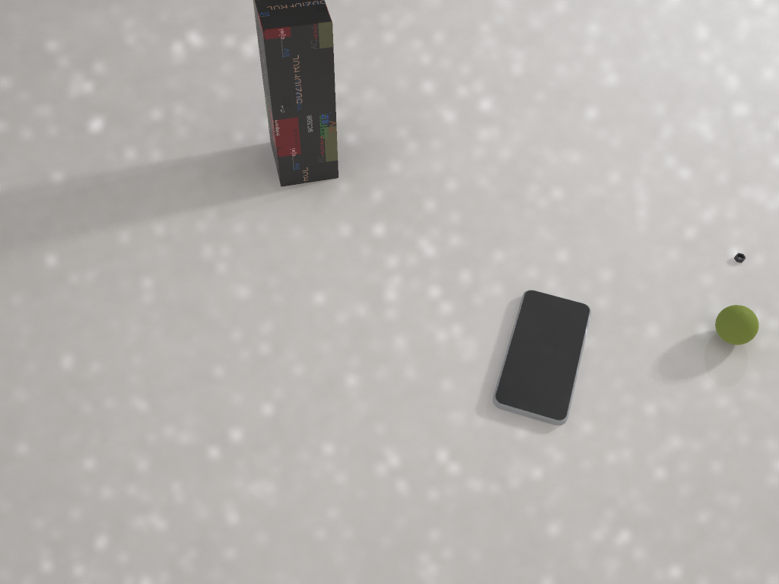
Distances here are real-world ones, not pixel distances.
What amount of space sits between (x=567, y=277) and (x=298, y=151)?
0.33 metres

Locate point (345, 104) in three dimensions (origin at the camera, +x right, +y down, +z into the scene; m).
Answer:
(-0.057, -0.243, 1.025)

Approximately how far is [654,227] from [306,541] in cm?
52.1

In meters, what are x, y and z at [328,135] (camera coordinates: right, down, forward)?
(-0.068, -0.174, 0.884)

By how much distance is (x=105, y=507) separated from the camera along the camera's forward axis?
2.222 feet

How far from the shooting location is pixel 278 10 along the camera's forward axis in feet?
2.58

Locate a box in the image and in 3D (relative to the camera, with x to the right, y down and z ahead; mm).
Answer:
(299, 87), at (-94, -213, 826)

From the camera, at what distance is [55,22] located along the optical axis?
1127 mm

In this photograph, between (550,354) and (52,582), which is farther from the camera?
(550,354)

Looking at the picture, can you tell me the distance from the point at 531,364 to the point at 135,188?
0.50m

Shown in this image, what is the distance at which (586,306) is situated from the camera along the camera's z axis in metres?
0.81

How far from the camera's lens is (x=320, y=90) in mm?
834

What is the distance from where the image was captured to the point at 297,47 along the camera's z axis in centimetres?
78.8

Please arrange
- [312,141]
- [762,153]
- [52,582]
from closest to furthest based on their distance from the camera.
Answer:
[52,582], [312,141], [762,153]

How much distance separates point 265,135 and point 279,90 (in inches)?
6.57

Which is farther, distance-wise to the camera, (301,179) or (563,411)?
(301,179)

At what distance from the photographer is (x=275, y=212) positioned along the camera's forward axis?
901 millimetres

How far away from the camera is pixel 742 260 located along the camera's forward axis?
86.4 cm
